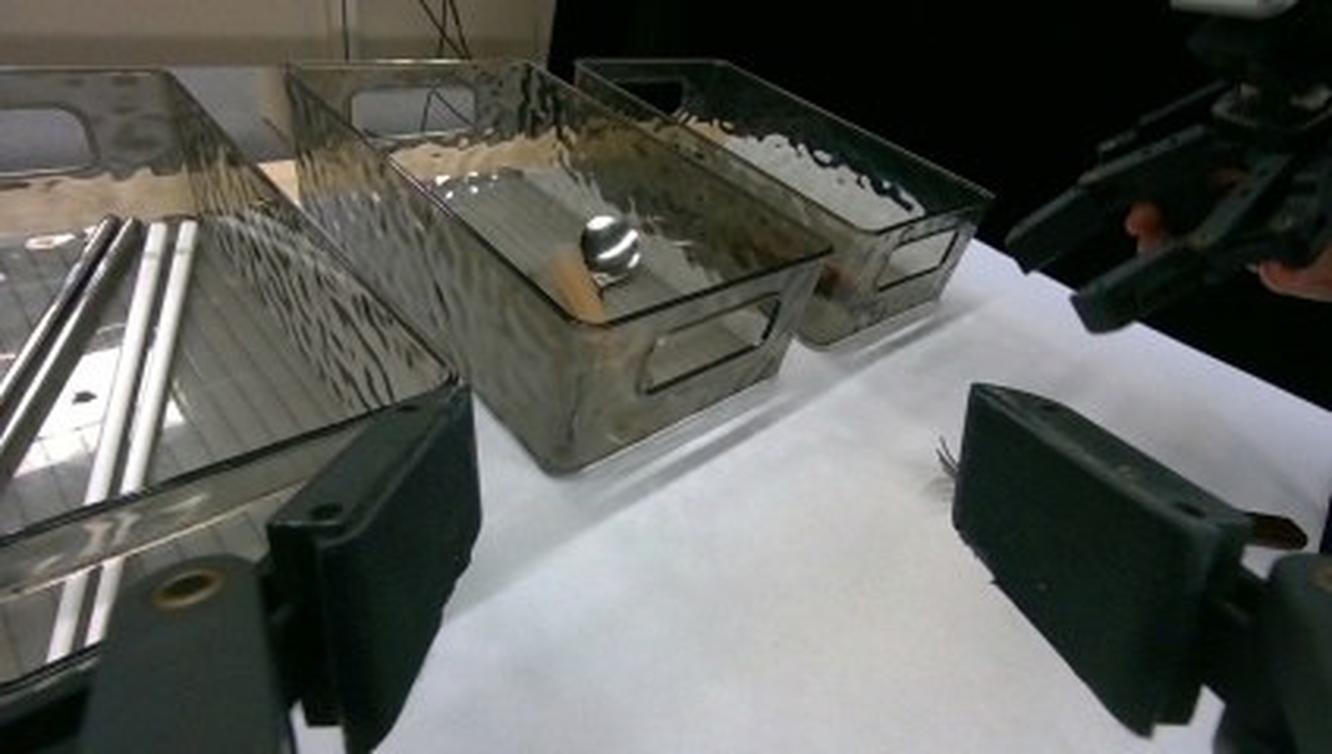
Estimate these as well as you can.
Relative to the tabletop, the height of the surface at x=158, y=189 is 2 cm.
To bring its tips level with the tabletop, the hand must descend 13 cm.
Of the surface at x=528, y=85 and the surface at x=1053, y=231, the surface at x=1053, y=231 is higher.
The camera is 21 cm above the tabletop.
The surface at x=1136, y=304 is 11 cm above the tabletop.
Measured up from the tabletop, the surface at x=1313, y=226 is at 15 cm.
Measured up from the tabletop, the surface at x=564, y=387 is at 5 cm.
